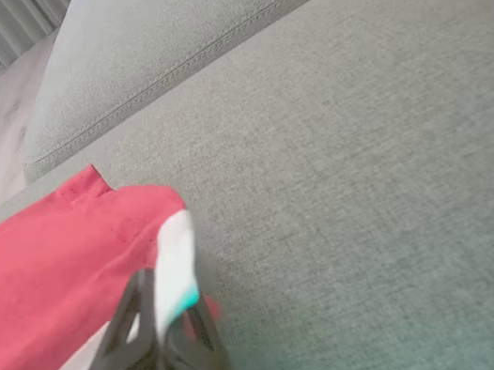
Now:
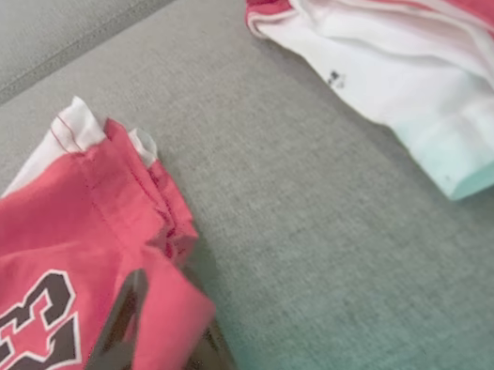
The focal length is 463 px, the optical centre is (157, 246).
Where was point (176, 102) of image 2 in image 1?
[405, 64]
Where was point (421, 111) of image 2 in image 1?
out of view
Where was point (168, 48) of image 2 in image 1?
[375, 12]
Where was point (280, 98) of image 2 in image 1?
out of view
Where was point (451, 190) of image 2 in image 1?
out of view
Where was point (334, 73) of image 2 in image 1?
out of view
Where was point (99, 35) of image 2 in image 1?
[255, 21]
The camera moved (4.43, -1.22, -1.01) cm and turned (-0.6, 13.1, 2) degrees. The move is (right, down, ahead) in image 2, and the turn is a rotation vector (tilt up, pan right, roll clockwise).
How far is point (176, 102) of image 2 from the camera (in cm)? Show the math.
Match in image 1: (405, 64)
Lens distortion: small
Corrected for the turn = (405, 64) rotated by (0.6, -13.1, -2) degrees = (277, 68)
Parallax in x = 277 - 176 = 101 px
Pixels from centre = 277 - 157 = 120 px
Depth = (focal length · move right - pixels from centre · move ahead) / parallax = (463 · 4.43 - 120 · (-1.01)) / 101 = (2051.09 - (-121.2)) / 101 = 2172.29 / 101 = 21.5 cm
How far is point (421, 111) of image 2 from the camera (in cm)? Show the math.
Match in image 1: out of view, so can't triangulate
Depth ≈ 12.5 cm
